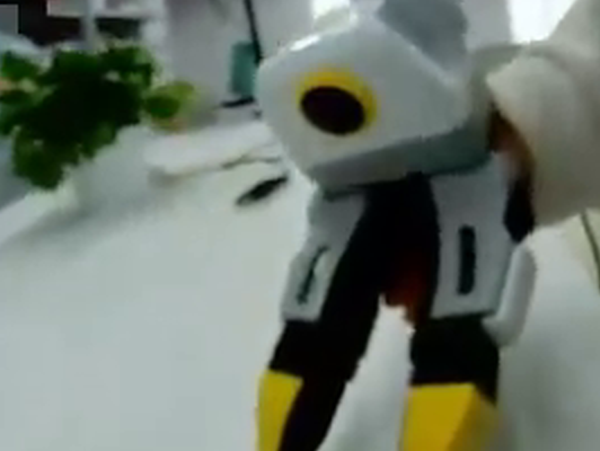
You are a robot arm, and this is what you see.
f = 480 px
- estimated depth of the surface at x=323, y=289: 18.4 centimetres
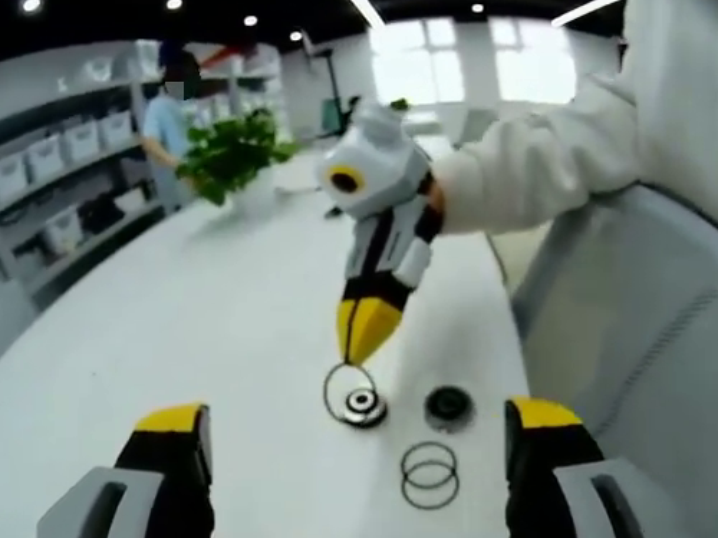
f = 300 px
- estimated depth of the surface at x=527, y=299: 33.4 centimetres
